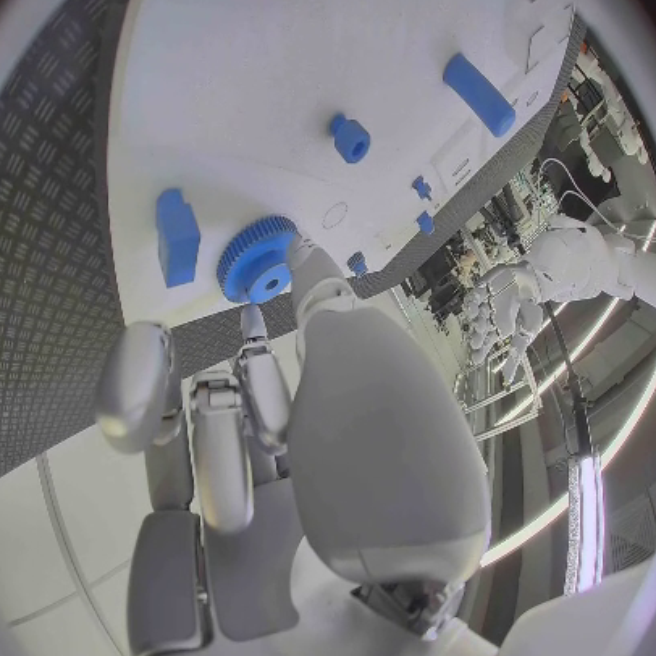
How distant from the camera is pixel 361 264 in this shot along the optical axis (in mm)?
262

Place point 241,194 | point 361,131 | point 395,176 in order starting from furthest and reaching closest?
point 395,176, point 241,194, point 361,131

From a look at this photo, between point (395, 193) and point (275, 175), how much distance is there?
0.461 ft

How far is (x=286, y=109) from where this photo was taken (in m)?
0.069

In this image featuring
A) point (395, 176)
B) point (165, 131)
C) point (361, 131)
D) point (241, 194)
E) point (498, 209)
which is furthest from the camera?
point (498, 209)

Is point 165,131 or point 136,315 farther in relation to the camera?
point 136,315

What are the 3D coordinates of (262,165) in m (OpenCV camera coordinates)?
(-0.029, -0.061, 0.088)

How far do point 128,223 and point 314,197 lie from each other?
10.7cm

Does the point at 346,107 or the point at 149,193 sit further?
the point at 346,107

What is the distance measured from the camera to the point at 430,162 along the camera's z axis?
0.182m

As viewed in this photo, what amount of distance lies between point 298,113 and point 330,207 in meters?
0.084

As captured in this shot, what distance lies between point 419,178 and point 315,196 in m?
0.128

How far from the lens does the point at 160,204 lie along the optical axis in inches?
2.54

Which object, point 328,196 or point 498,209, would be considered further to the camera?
point 498,209

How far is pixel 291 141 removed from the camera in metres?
0.083

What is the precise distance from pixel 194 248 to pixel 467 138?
24.1 centimetres

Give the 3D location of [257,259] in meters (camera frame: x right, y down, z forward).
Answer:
(-0.042, -0.034, 0.126)

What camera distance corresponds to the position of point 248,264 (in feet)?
0.405

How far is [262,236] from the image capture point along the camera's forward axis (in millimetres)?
117

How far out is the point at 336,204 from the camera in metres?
0.158

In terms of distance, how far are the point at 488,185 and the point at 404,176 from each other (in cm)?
39.9

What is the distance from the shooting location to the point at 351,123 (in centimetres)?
7.6

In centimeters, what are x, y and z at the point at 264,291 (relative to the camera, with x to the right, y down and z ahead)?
(-4.2, -2.0, 14.2)
